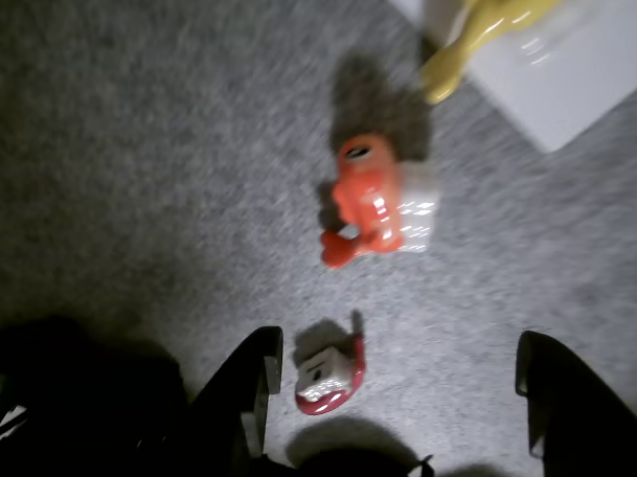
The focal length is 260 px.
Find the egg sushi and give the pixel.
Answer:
(487,30)

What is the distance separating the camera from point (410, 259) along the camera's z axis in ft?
0.605

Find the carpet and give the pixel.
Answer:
(143,140)

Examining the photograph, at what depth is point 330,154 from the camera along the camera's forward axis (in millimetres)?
158

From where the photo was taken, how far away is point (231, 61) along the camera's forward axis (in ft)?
0.443

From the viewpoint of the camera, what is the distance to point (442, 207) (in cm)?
16.8

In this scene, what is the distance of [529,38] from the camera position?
0.125m

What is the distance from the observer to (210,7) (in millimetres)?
125

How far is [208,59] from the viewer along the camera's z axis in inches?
5.29

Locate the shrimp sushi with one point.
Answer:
[378, 203]

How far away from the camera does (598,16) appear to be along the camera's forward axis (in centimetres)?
12.4

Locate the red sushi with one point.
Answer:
(331,376)

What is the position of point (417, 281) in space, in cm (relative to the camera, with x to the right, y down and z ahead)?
(7.3, 3.2, 19.2)
